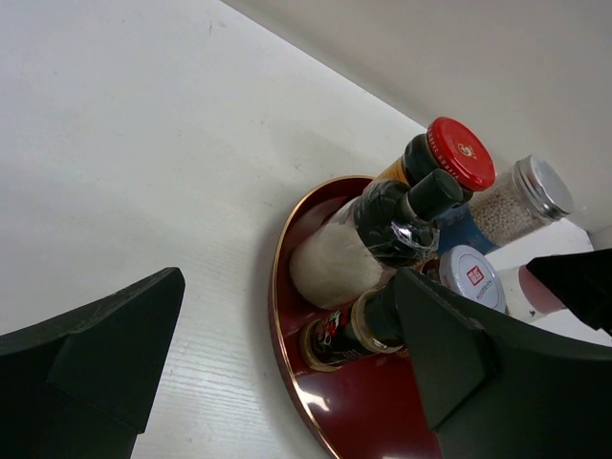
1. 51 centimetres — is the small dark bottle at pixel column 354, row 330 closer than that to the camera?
yes
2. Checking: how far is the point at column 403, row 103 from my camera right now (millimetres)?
About 593 millimetres.
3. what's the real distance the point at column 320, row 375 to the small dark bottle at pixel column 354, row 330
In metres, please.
Roughly 0.070 metres in a straight line.
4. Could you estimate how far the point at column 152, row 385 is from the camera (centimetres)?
The point at column 152, row 385 sits about 12.1 centimetres away.
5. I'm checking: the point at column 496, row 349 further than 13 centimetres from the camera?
no
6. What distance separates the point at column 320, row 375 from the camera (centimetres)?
Depth: 28.2 centimetres.
